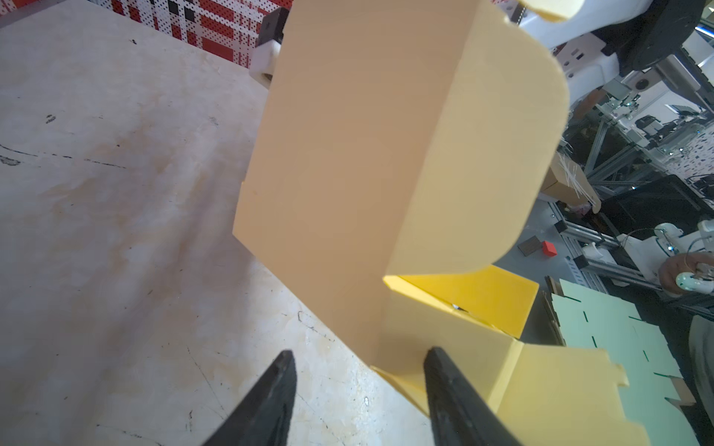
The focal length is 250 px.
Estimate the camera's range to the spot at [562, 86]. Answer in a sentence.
Looking through the camera, the spot at [562, 86] is about 2.7 in away.
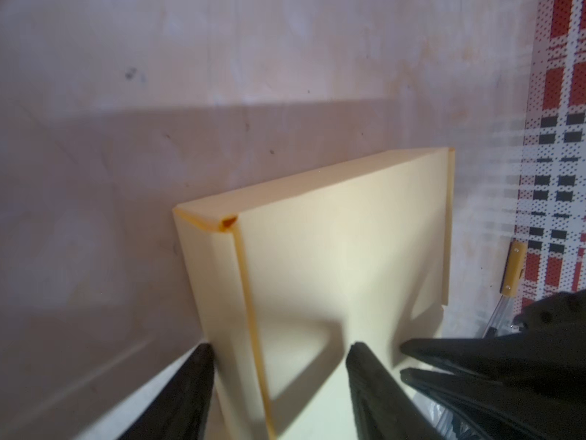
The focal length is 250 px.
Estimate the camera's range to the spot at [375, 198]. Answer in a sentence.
Looking through the camera, the spot at [375, 198] is about 4.1 in away.
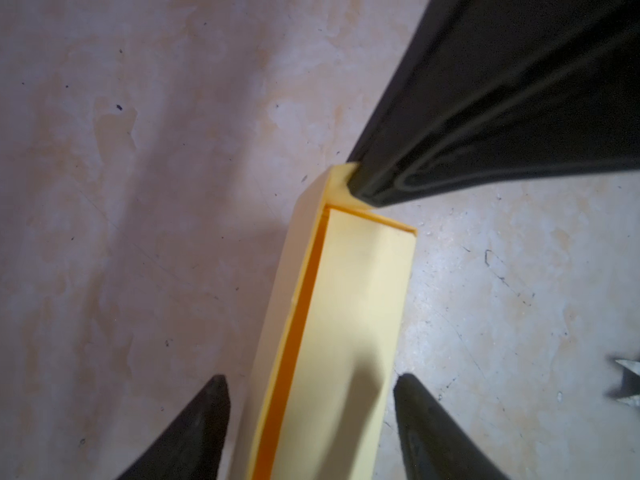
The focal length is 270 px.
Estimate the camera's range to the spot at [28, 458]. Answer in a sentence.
Looking through the camera, the spot at [28, 458] is about 6.7 in away.
